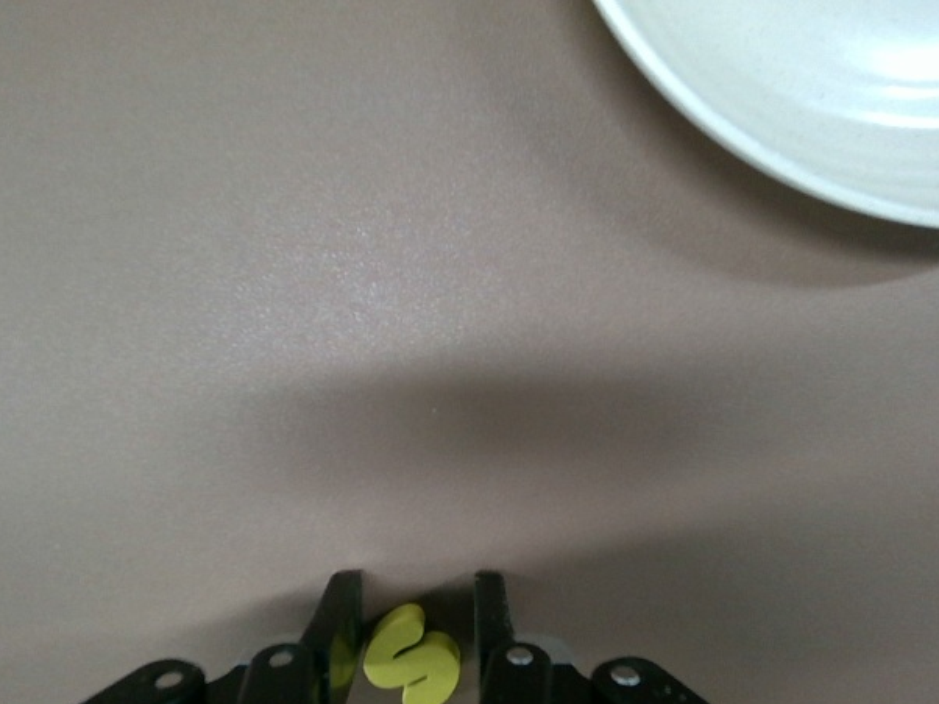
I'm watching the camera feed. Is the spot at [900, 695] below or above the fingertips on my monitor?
below
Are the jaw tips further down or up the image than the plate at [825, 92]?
down
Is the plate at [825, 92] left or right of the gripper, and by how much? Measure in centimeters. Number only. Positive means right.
+10.1
